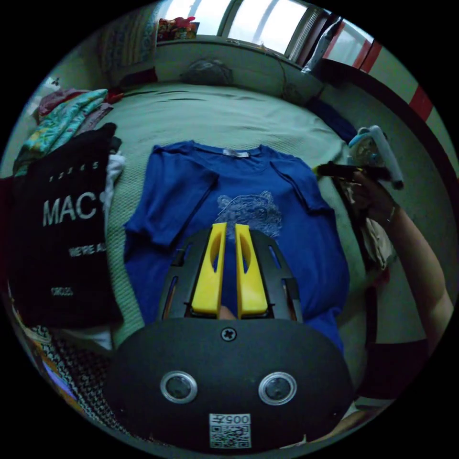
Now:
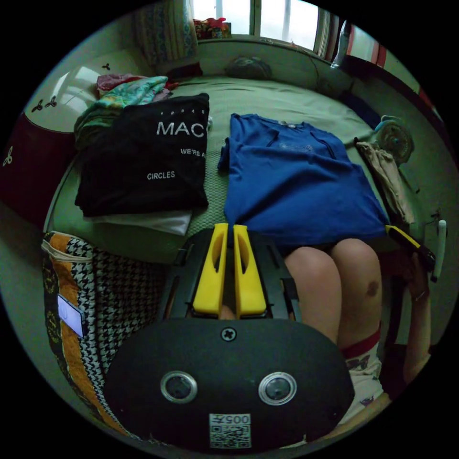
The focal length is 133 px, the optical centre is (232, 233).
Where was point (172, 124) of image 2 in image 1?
[57, 202]
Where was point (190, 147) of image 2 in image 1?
[79, 244]
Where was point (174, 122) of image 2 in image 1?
[59, 198]
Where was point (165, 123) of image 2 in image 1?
[51, 202]
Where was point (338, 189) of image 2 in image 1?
[304, 262]
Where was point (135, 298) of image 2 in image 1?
[99, 363]
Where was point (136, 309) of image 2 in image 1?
[104, 372]
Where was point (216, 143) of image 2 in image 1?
[123, 209]
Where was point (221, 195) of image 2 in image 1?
[134, 306]
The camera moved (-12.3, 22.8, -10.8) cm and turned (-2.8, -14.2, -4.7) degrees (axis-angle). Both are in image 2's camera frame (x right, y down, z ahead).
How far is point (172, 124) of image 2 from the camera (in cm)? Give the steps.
Match in image 1: (57, 202)
Lens distortion: too large to triangulate
Estimated depth ≈ 29.4 cm
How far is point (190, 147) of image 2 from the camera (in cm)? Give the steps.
Match in image 1: (79, 244)
Lens distortion: too large to triangulate
Estimated depth ≈ 31.9 cm
